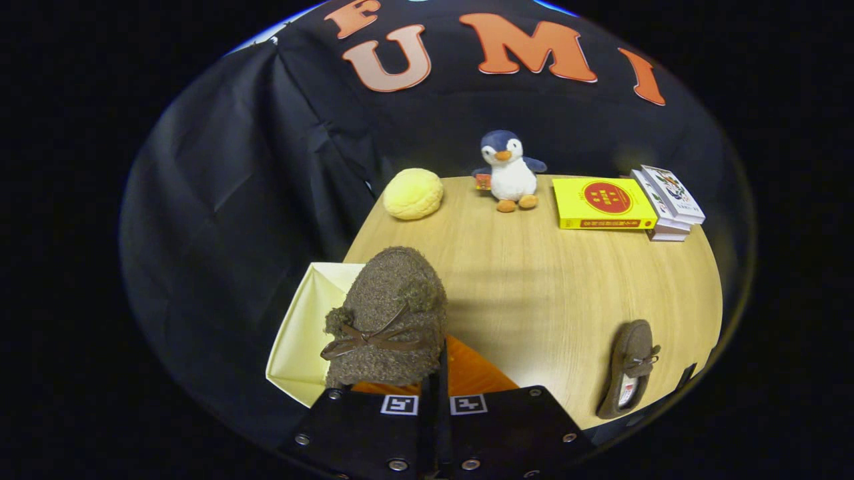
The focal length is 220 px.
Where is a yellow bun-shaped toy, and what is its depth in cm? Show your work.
Position in the image: (413, 194)
Endpoints: (383, 194), (443, 194)
Size in pixels = 443 - 383 = 60 px
Physical size ~ 16.1 cm
Depth = focal length * physical size / size in pixels = 220 * 16.1 / 60 = 59.0 cm
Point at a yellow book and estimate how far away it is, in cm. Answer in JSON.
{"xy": [600, 202], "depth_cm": 41.4}
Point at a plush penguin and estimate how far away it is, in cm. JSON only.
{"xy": [511, 171], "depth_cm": 48.5}
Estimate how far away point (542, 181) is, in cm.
58.2
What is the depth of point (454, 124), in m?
0.649
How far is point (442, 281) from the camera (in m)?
0.463
